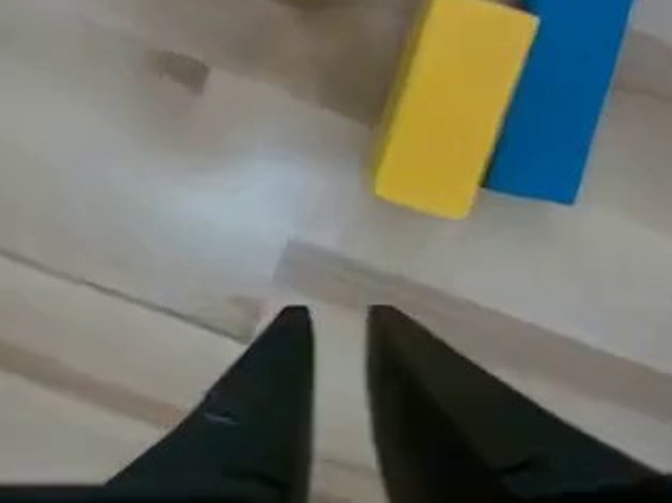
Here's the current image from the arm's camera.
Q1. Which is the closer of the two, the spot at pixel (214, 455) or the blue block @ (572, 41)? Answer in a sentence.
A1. Between the blue block @ (572, 41) and the spot at pixel (214, 455), the nearer to the camera turns out to be the spot at pixel (214, 455).

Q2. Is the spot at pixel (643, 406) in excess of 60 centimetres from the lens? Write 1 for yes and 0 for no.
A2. 0

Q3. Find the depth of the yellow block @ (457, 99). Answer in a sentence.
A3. The yellow block @ (457, 99) has a depth from the camera of 19.5 centimetres.

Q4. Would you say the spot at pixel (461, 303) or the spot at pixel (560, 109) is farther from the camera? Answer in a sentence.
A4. For the spot at pixel (461, 303) versus the spot at pixel (560, 109), the deeper object is the spot at pixel (461, 303).

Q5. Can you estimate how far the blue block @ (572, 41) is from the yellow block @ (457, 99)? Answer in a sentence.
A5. Measured point to point, the yellow block @ (457, 99) and the blue block @ (572, 41) are 4.1 centimetres apart.

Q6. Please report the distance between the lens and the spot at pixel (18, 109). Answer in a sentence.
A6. The picture puts the spot at pixel (18, 109) at a depth of 22.2 centimetres.

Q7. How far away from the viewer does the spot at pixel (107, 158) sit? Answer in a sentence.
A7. The spot at pixel (107, 158) appears at a camera distance of 22.7 centimetres.

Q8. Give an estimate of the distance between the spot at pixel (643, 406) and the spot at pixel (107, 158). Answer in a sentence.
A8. The direct distance between the spot at pixel (643, 406) and the spot at pixel (107, 158) works out to 20.8 centimetres.

